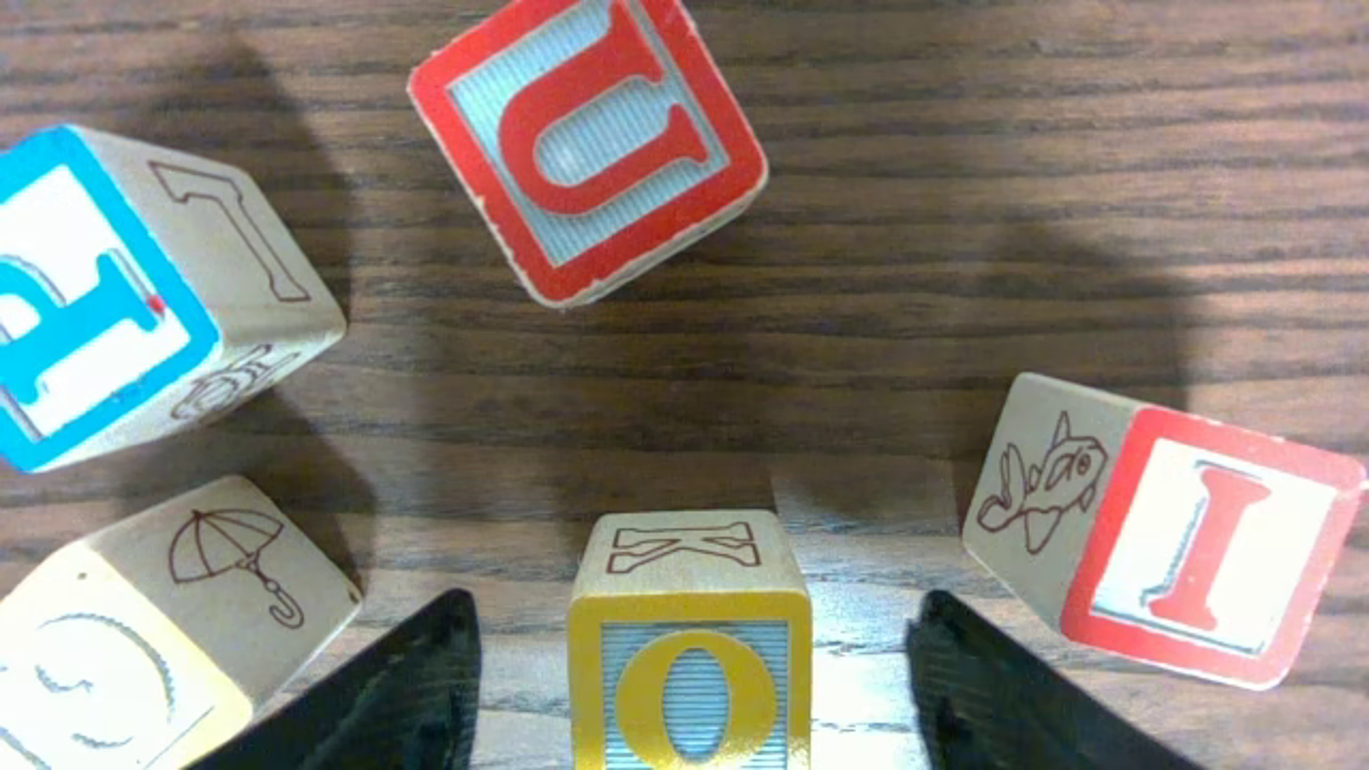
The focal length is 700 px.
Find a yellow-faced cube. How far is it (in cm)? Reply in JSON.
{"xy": [691, 610], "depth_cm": 8.2}
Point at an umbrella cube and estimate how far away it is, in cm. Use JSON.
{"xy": [167, 619], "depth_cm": 8.2}
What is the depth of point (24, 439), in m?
0.079
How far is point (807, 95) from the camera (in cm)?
10.2
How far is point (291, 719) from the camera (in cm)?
6.4
